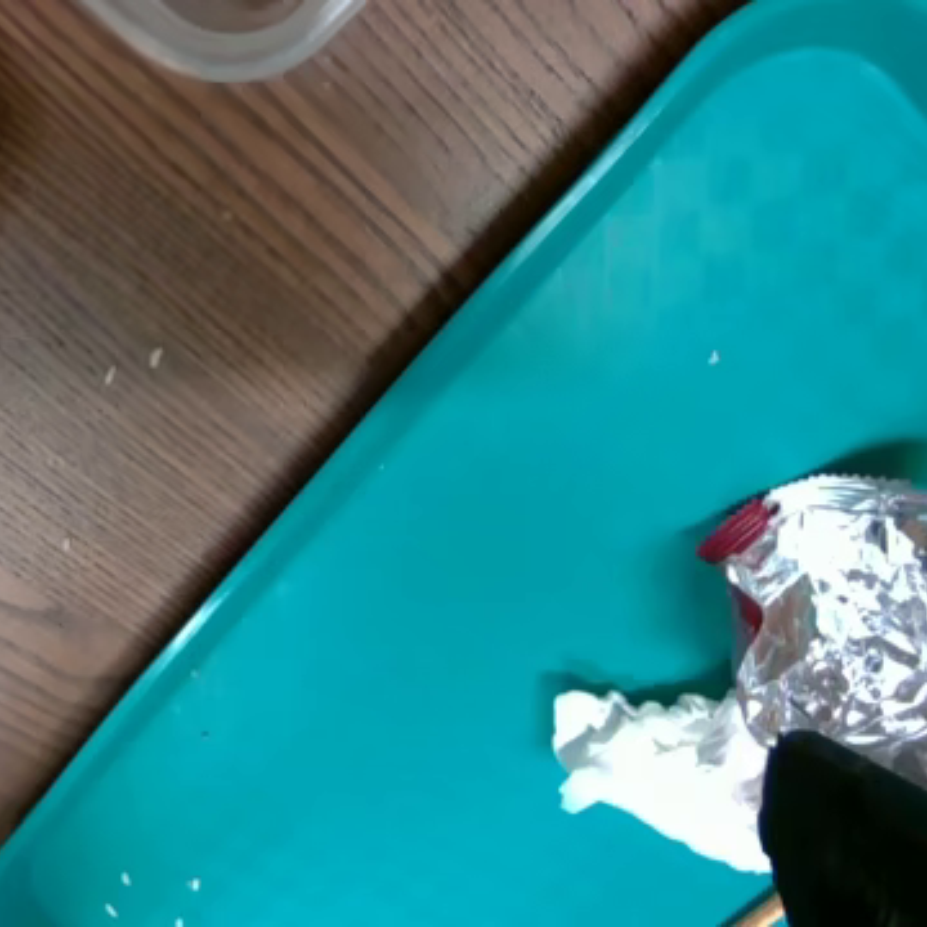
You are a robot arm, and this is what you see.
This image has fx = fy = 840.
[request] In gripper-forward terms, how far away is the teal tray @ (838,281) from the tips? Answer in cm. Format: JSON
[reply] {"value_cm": 15.6}
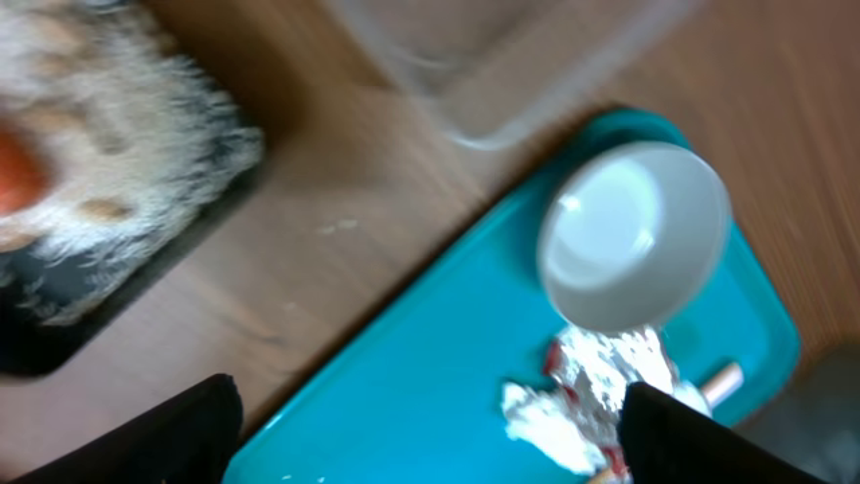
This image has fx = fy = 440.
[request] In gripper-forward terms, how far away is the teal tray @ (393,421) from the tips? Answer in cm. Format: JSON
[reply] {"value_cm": 16.0}
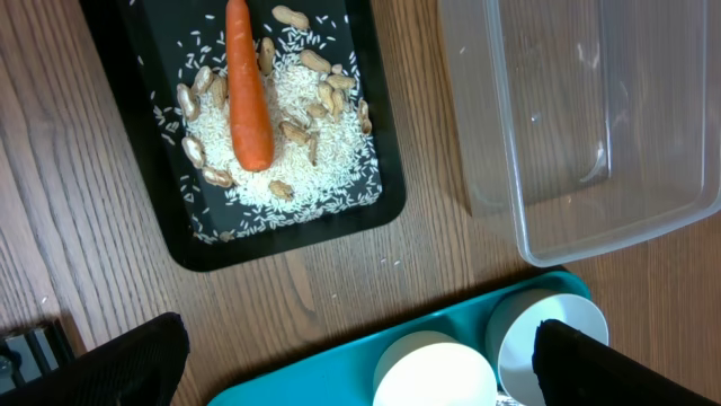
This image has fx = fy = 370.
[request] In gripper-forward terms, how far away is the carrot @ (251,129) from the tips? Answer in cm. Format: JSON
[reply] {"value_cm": 19.4}
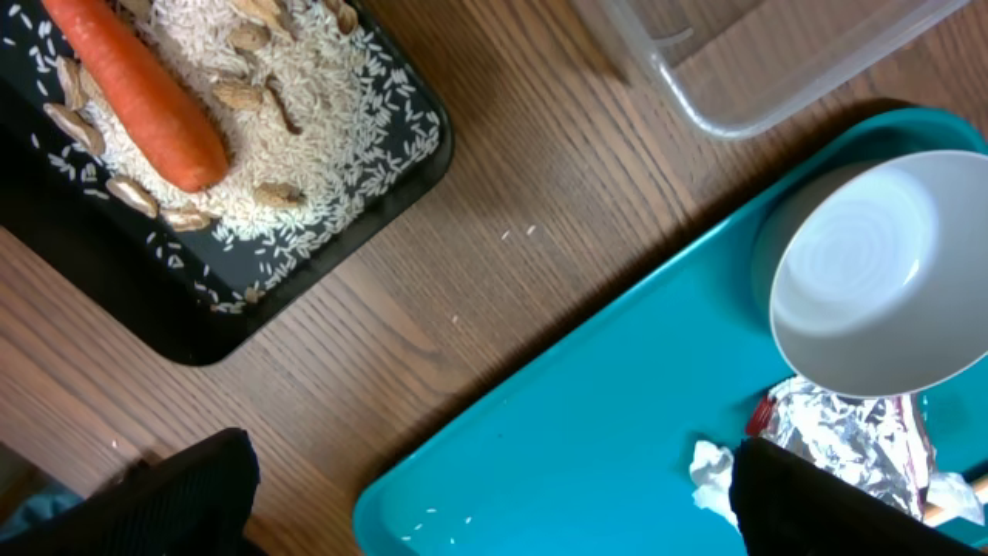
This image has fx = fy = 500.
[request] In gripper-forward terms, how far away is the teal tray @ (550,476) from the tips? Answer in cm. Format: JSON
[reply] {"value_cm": 16.2}
